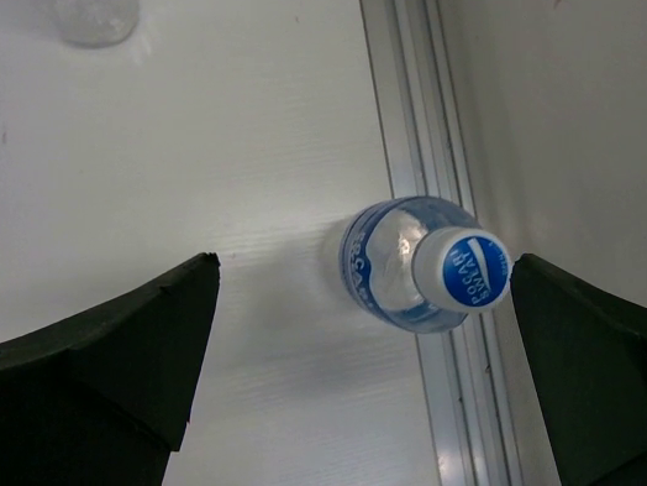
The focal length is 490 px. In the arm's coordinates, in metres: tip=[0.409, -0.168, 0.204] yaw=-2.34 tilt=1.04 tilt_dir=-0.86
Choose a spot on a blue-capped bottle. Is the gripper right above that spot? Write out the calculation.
Blue-capped bottle: pixel (420, 266)
Spot straight below the gripper: (333, 273)
Gap right in the image ≈ 0.025 m
Gap up in the image ≈ 0.000 m
Image right, in the arm's axes = (cos(yaw), sin(yaw)) = (cos(-2.34), sin(-2.34)) = (-0.696, -0.718)
Image up, in the arm's axes = (-sin(yaw), cos(yaw)) = (0.718, -0.696)
Move = gap right × image right + gap up × image up = 0.025 × (-0.696, -0.718) + 0.000 × (0.718, -0.696) = (-0.017, -0.018) m
Goal = tip + move = (0.409, -0.168) + (-0.017, -0.018) = (0.392, -0.186) m
Distance to move = √((-0.017)² + (-0.018)²) = 0.025 m
Lined up (within 0.02 m)? 0.025 ≥ 0.02, so no
